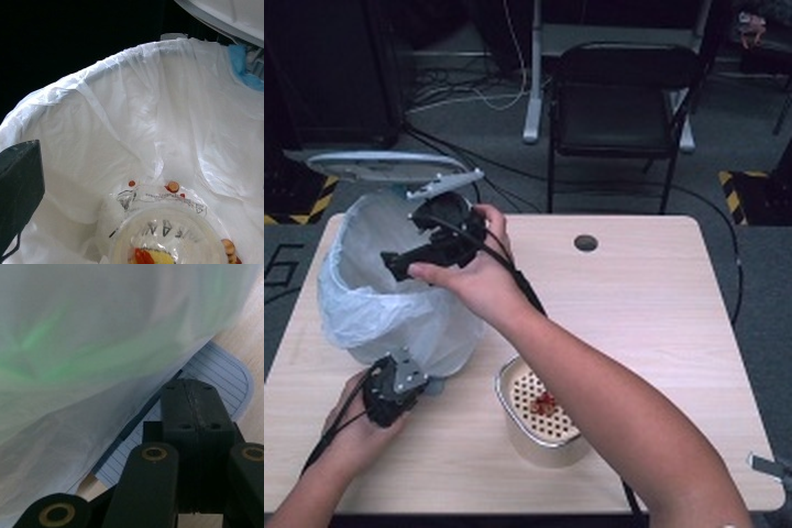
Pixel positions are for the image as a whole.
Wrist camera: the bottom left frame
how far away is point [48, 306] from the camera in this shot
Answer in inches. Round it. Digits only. 5
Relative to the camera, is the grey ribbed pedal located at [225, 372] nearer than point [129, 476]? Nope.
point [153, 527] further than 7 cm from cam Nope.
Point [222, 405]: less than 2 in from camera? Nope.
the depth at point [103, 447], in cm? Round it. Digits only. 12
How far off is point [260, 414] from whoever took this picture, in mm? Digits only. 115
